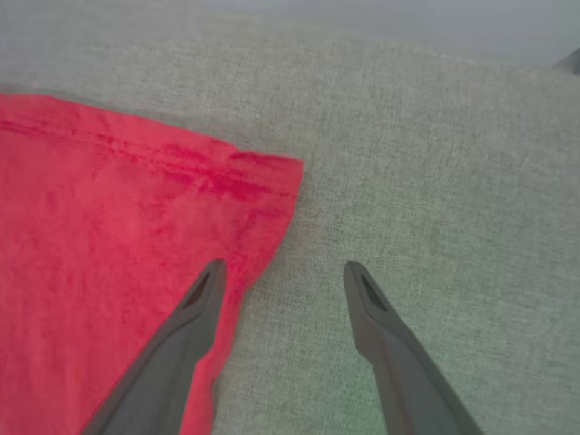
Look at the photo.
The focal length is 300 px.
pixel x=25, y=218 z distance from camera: 0.15 m
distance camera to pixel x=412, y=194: 0.16 m
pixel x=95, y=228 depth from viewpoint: 0.15 m
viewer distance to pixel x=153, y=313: 0.15 m
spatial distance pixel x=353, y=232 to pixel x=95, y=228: 0.14 m
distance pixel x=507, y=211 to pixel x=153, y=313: 0.19 m
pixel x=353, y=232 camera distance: 0.16 m
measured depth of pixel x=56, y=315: 0.15 m
